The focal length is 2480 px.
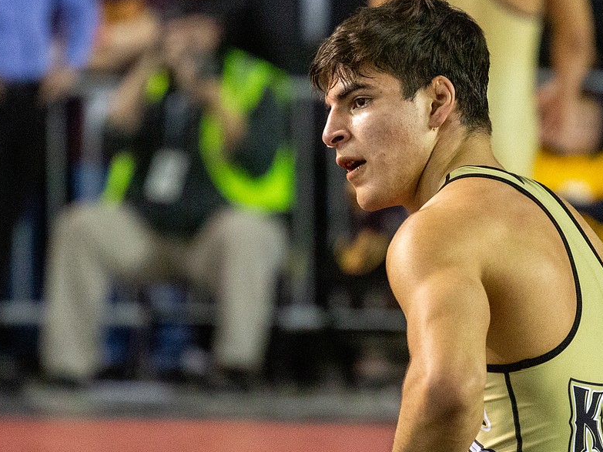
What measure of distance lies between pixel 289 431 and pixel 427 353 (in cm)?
744

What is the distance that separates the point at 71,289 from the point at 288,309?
1.46 m

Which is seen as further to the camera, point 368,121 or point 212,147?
point 212,147

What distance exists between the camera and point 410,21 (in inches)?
145

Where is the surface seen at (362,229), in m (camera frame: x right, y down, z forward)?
(0.32, 0.02, 12.92)

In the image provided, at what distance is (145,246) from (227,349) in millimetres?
789

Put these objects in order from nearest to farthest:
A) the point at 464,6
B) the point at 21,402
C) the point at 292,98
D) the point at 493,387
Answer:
the point at 493,387
the point at 464,6
the point at 21,402
the point at 292,98

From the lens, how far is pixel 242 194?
13.0 m

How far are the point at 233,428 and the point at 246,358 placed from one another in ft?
6.27

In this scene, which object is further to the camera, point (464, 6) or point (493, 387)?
point (464, 6)

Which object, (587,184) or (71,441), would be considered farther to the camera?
(587,184)

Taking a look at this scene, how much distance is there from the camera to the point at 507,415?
3.56m

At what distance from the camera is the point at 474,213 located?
3395 mm

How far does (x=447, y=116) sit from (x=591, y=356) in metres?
0.46

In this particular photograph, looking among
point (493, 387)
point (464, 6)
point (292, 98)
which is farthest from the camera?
point (292, 98)

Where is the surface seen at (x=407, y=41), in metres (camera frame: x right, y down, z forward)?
(0.16, -0.27, 3.66)

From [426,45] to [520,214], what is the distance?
1.09 feet

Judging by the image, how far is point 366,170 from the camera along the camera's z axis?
3836mm

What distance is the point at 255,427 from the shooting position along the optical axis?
35.2 ft

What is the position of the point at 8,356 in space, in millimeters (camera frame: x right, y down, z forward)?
(-1640, 728, 13906)

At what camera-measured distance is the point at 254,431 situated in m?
10.5

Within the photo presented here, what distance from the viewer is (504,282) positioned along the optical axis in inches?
133

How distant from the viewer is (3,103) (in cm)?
1277
